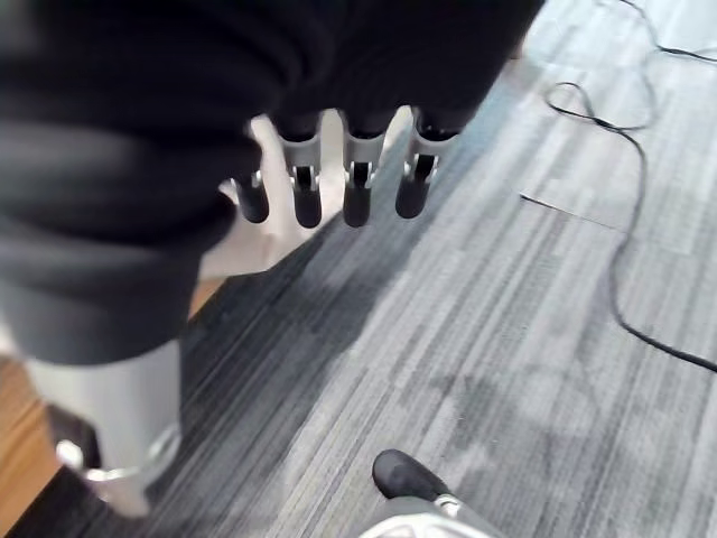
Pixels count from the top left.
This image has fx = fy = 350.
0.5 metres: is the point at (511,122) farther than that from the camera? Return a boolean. true
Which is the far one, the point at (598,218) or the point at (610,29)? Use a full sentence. When the point at (598,218) and the point at (610,29) are compared by camera distance, the farther is the point at (610,29).
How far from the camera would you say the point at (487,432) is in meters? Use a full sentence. Seen from the camera, the point at (487,432) lies at a depth of 0.536 metres.
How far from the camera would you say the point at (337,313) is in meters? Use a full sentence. The distance from the camera to the point at (337,313) is 0.664 metres.
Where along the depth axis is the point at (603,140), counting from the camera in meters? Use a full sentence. The point at (603,140) sits 0.773 metres from the camera.
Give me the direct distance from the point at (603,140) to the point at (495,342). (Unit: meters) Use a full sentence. The point at (603,140) and the point at (495,342) are 0.550 metres apart.
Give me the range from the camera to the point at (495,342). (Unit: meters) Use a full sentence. From where the picture was taken, the point at (495,342) is about 0.599 metres away.
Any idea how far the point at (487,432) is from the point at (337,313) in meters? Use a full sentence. The distance from the point at (487,432) to the point at (337,313) is 0.318 metres.
